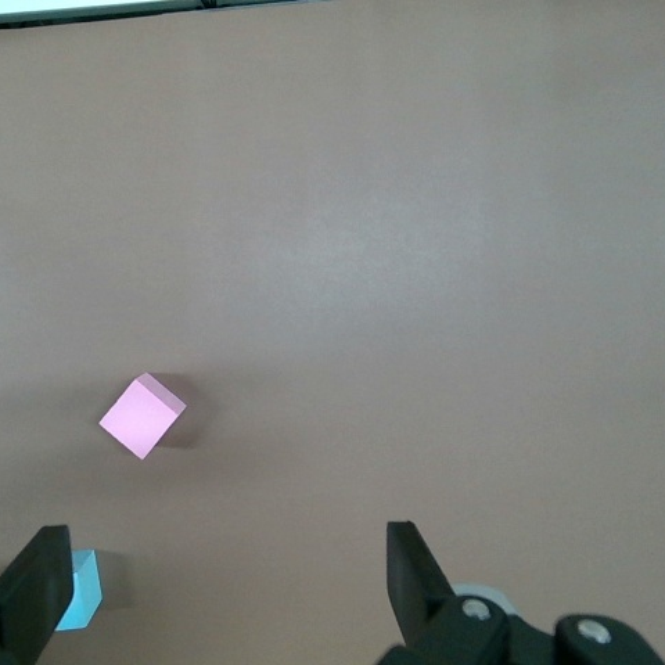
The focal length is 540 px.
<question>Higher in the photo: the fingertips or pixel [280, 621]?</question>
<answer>In the photo, the fingertips appear higher than pixel [280, 621].</answer>
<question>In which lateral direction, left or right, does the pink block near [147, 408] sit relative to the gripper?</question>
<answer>Confirmed: left.</answer>
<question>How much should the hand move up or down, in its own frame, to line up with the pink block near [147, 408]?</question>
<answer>It's 60 mm down.</answer>
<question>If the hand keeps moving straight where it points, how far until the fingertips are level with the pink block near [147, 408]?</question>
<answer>About 382 mm along the axis.</answer>
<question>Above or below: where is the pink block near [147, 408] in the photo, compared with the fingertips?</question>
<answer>In the photo, the pink block near [147, 408] is above the fingertips.</answer>
